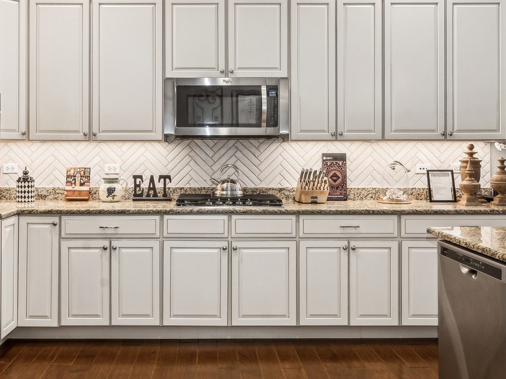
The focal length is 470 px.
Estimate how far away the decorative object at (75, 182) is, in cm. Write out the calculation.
Opposite edges: (77, 167), (77, 201)
Physical span ≈ 26.1 cm
Span in pixels = 201 - 167 = 34 px
Depth = focal length · physical span / span in pixels = 470 · 26.1 / 34 = 360.8 cm
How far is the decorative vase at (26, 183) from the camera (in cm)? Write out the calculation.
Opposite edges: (25, 168), (25, 202)
Physical span ≈ 26.2 cm
Span in pixels = 202 - 168 = 34 px
Depth = focal length · physical span / span in pixels = 470 · 26.2 / 34 = 362.2 cm
